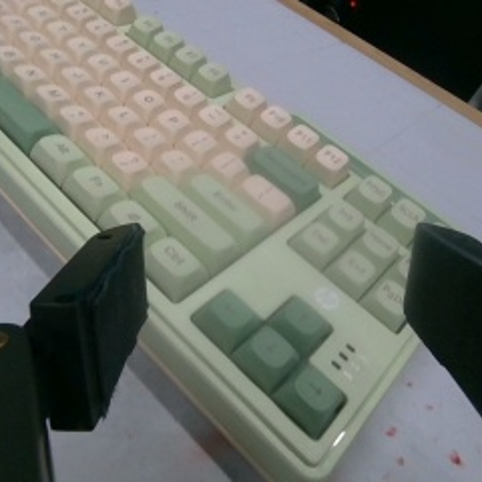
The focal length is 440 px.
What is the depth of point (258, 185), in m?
0.20
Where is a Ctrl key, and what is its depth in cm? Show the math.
Location: (175, 272)
Endpoints: (151, 246), (193, 289)
Apparent size = √((193 - 151)² + (289 - 246)²) = 60 px
True size ≈ 2.2 cm
Distance from the camera = focal length × true size / apparent size = 440 × 2.2 / 60 = 16.1 cm
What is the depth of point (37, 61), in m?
0.22
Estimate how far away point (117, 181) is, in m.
0.18
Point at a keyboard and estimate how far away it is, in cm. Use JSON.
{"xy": [109, 125], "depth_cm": 20.4}
